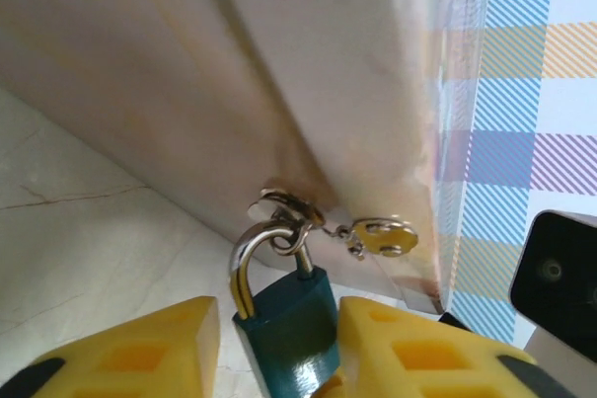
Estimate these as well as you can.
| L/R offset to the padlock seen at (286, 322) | 2 mm right |
